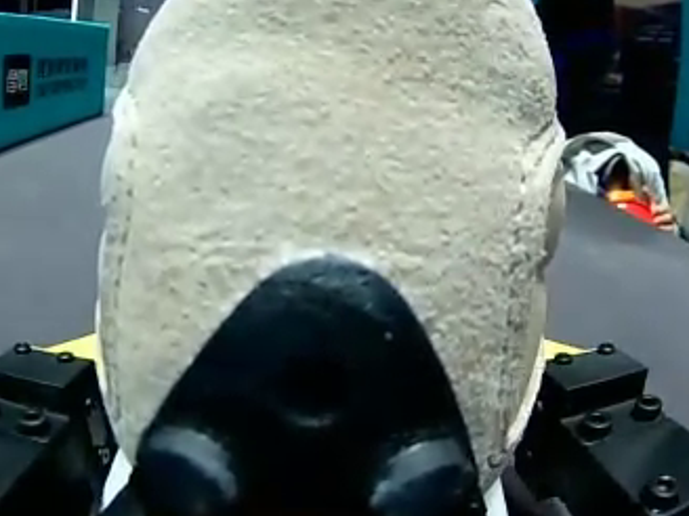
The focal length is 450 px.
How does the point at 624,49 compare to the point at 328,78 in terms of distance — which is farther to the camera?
the point at 624,49

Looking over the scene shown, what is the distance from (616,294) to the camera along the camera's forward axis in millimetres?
213

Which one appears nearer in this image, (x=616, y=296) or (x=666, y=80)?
(x=616, y=296)

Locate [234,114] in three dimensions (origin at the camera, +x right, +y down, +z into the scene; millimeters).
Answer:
(-13, -16, 48)

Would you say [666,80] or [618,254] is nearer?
[618,254]

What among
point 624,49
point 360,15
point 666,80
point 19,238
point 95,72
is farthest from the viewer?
point 624,49

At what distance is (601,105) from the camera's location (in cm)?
382.6

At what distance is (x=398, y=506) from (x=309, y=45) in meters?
0.056

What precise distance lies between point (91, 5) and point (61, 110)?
506.8cm

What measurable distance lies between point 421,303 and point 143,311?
3.3 centimetres

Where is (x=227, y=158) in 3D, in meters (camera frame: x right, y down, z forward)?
(-0.013, -0.011, 0.048)

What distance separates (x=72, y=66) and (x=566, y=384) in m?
0.604

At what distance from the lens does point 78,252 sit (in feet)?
0.651

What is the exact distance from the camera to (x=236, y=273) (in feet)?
0.161

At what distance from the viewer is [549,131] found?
54 millimetres

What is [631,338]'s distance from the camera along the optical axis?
0.567 ft

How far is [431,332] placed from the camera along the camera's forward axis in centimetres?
5.1

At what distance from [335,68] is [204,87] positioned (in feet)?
0.052

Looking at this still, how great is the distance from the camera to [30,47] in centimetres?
34.6

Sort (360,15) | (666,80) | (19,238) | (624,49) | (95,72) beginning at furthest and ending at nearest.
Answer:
(624,49), (666,80), (95,72), (19,238), (360,15)

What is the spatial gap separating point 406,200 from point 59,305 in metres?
0.165

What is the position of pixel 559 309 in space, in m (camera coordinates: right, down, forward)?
(0.104, 0.029, 0.198)

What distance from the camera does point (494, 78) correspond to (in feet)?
0.163
